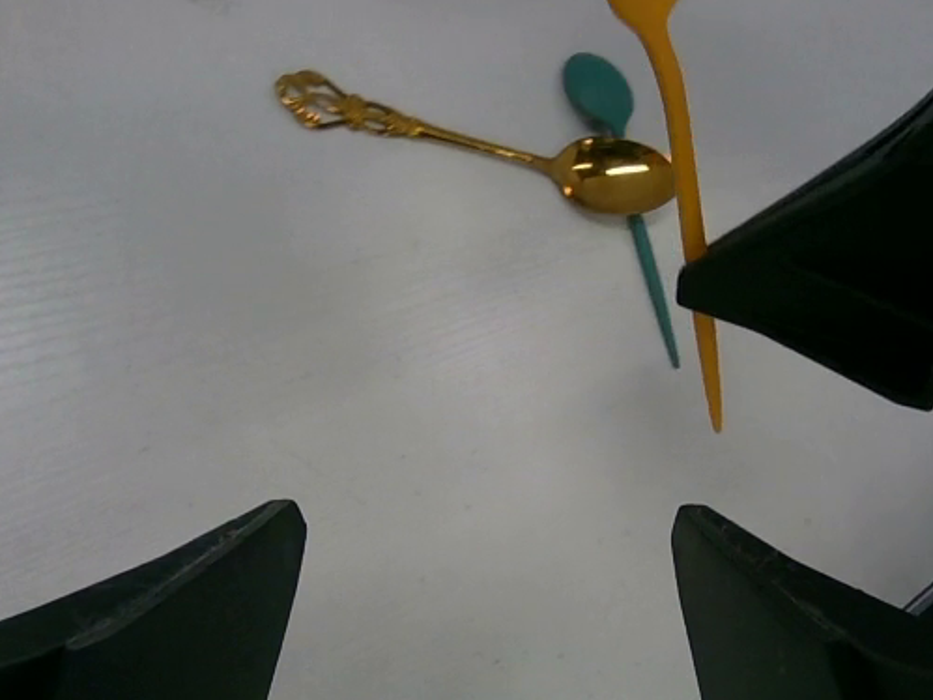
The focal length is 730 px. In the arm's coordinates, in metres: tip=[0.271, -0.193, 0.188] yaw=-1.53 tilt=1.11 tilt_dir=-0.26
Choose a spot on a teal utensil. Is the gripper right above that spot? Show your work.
Teal utensil: at (599, 94)
Going straight down, the gripper lands at: (284, 527)
Error right in the image ≈ 0.145 m
Error up in the image ≈ 0.226 m
Image right, in the arm's axes = (cos(yaw), sin(yaw)) = (cos(-1.53), sin(-1.53)) = (0.041, -0.999)
Image up, in the arm's axes = (-sin(yaw), cos(yaw)) = (0.999, 0.041)
Move = error right × image right + error up × image up = 0.145 × (0.041, -0.999) + 0.226 × (0.999, 0.041) = (0.232, -0.136) m
Goal = tip + move = (0.271, -0.193) + (0.232, -0.136) = (0.503, -0.329) m
Length of the move = √(0.232² + (-0.136)²) = 0.269 m
Lined up (within 0.02 m)? 0.269 ≥ 0.02, so no
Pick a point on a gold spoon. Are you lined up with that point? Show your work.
Gold spoon: at (606, 175)
Going straight down, the gripper lands at: (284, 527)
Error right in the image ≈ 0.143 m
Error up in the image ≈ 0.176 m
Image right, in the arm's axes = (cos(yaw), sin(yaw)) = (cos(-1.53), sin(-1.53)) = (0.041, -0.999)
Image up, in the arm's axes = (-sin(yaw), cos(yaw)) = (0.999, 0.041)
Move = error right × image right + error up × image up = 0.143 × (0.041, -0.999) + 0.176 × (0.999, 0.041) = (0.182, -0.136) m
Goal = tip + move = (0.271, -0.193) + (0.182, -0.136) = (0.453, -0.329) m
Length of the move = √(0.182² + (-0.136)²) = 0.227 m
Lined up (within 0.02 m)? 0.227 ≥ 0.02, so no
